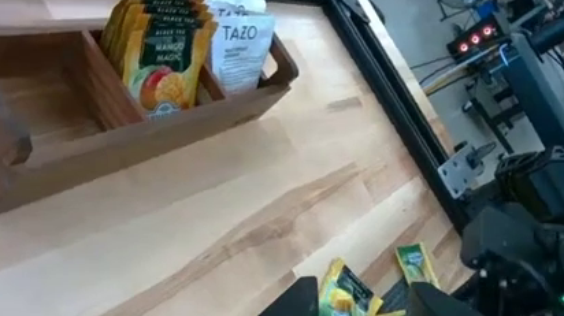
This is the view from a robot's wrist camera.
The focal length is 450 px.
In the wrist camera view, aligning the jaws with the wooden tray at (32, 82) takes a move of 19.2 centimetres to the left and 4.4 centimetres up.
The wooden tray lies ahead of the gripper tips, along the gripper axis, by 18.3 centimetres.
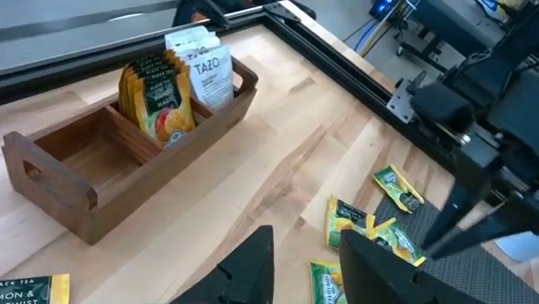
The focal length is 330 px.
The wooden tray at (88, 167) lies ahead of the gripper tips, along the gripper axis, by 17.5 centimetres.
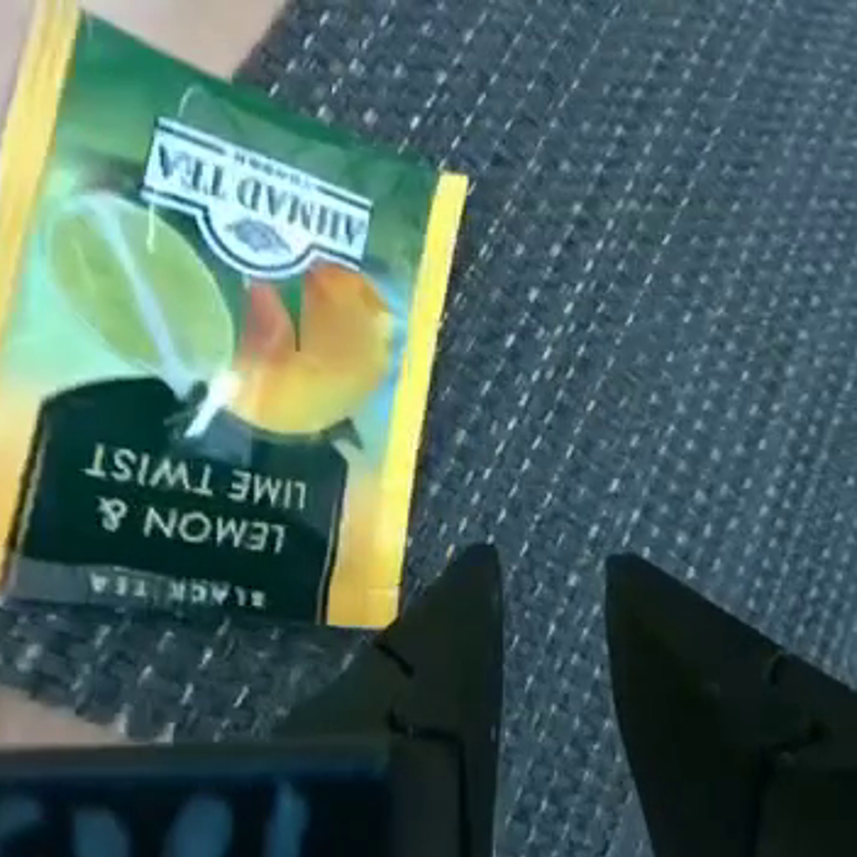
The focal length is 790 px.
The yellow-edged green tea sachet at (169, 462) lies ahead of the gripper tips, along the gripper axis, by 0.7 centimetres.
